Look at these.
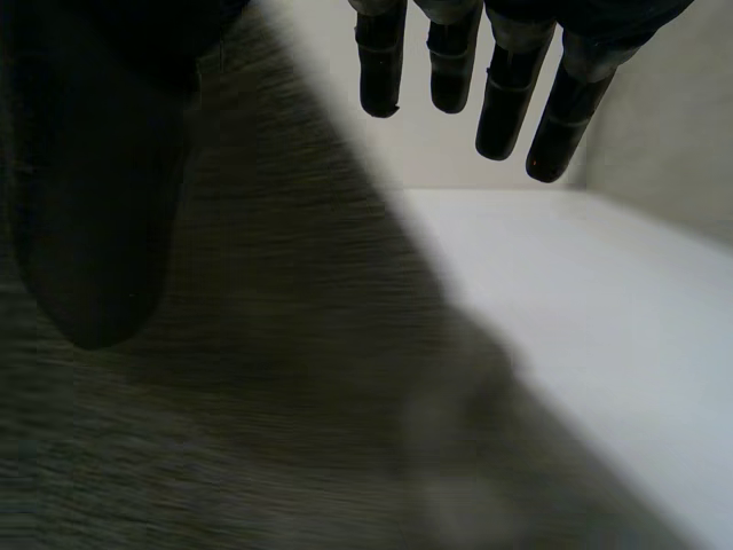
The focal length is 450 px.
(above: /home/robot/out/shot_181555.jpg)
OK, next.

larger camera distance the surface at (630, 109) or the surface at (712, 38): The surface at (630, 109).
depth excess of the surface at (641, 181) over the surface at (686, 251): 6.0 in.
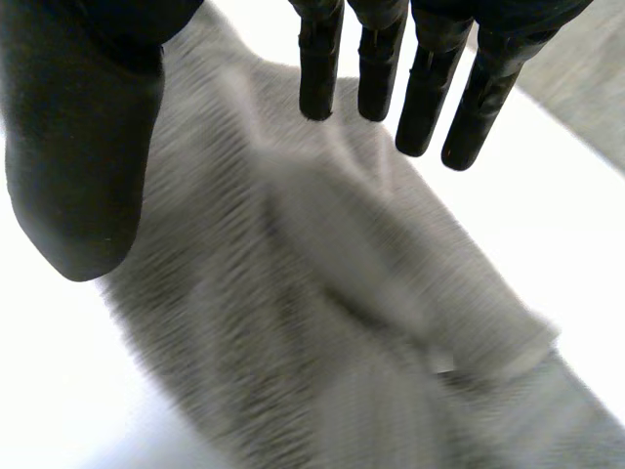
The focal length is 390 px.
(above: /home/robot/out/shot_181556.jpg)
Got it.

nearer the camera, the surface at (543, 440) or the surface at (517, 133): The surface at (543, 440).
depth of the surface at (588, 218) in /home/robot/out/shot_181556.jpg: 17.1 in.
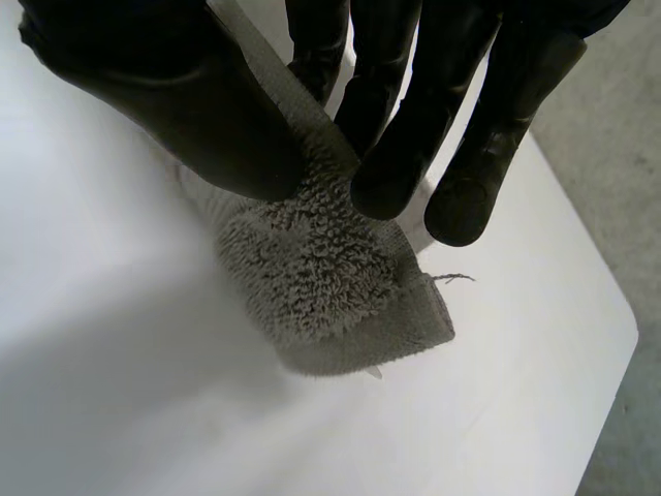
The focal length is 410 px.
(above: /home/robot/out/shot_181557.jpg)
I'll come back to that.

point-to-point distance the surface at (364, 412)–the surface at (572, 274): 16.7 in.
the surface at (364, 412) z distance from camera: 11.3 in.
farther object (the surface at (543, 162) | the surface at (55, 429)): The surface at (543, 162).
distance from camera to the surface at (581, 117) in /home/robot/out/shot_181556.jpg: 22.4 in.
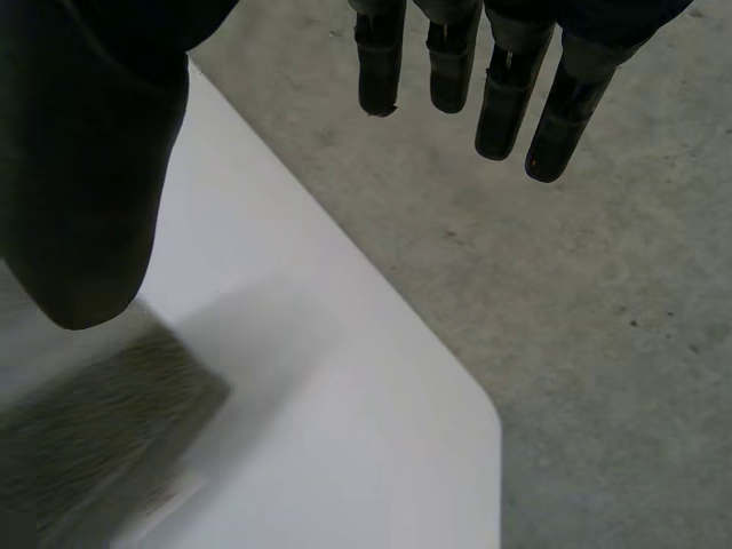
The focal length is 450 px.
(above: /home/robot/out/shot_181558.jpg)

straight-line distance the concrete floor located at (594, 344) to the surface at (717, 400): 6.2 in.
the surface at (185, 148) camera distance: 18.8 in.
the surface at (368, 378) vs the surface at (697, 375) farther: The surface at (697, 375).
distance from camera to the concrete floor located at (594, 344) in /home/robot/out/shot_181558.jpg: 22.7 in.
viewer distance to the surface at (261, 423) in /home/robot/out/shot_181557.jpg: 9.6 in.
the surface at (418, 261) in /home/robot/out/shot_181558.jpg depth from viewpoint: 24.0 in.
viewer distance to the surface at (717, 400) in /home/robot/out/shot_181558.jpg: 21.8 in.
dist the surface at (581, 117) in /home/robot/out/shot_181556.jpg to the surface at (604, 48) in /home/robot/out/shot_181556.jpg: 3.7 in.
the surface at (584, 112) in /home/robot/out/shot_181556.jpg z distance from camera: 22.2 in.
